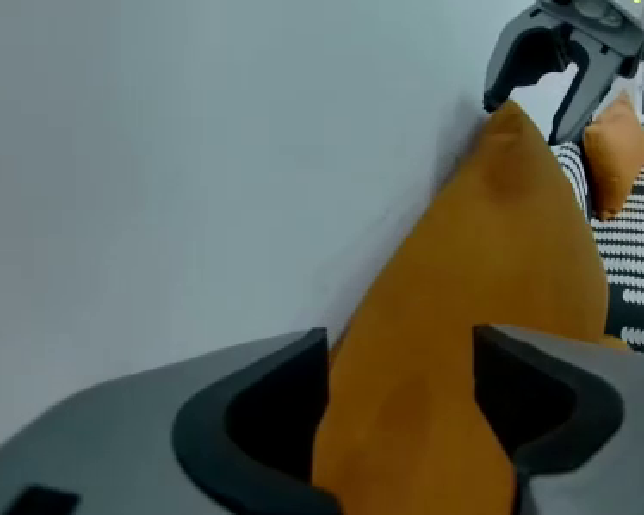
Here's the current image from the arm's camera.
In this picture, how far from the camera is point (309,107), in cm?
It's about 14.6 centimetres away.
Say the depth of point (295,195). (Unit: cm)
Approximately 16.1 centimetres.
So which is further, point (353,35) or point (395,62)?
Point (395,62) sits farther back.
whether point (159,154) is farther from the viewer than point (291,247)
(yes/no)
no
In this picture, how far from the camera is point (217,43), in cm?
I'd estimate 11.0 centimetres.
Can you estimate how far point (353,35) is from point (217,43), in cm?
My estimate is 9.3 centimetres.
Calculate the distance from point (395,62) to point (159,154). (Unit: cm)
Roughly 17.7 centimetres in a straight line.
